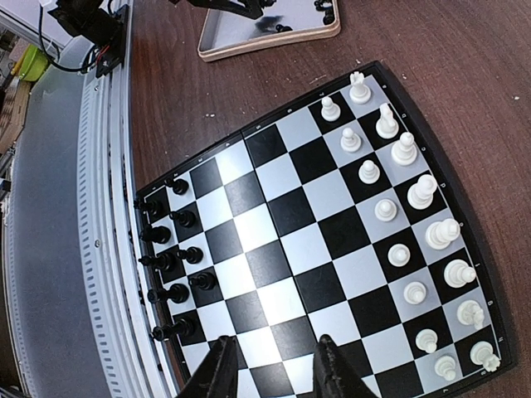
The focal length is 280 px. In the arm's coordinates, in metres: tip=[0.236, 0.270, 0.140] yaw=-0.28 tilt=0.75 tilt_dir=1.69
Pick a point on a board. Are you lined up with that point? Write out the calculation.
Board: at (290, 235)
Going straight down, the gripper lands at: (326, 308)
Gap right in the image ≈ -0.026 m
Gap up in the image ≈ 0.056 m
Image right, in the arm's axes = (cos(yaw), sin(yaw)) = (cos(-0.28), sin(-0.28)) = (0.961, -0.276)
Image up, in the arm's axes = (-sin(yaw), cos(yaw)) = (0.276, 0.961)
Move = gap right * image right + gap up * image up = -0.026 * (0.961, -0.276) + 0.056 * (0.276, 0.961) = (-0.010, 0.061) m
Target = tip + move = (0.236, 0.270) + (-0.010, 0.061) = (0.226, 0.331) m
Distance to move = sqrt((-0.010)^2 + 0.061^2) = 0.062 m
Lined up (within 0.02 m)? 0.062 >= 0.02, so no
